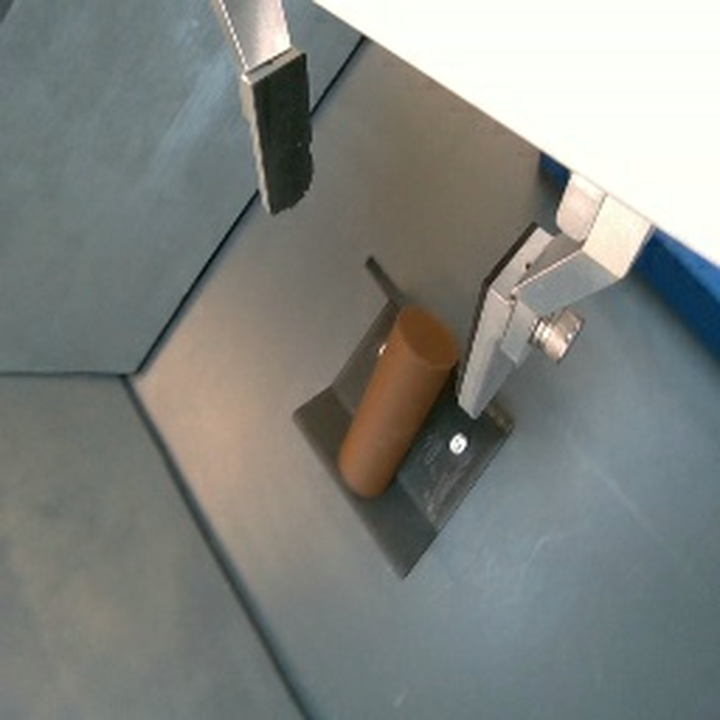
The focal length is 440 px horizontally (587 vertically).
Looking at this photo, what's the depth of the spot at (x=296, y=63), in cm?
14.1 cm

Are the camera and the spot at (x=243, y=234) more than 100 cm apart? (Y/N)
N

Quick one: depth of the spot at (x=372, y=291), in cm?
36.3 cm

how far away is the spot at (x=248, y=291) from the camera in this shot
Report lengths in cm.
40.1 cm

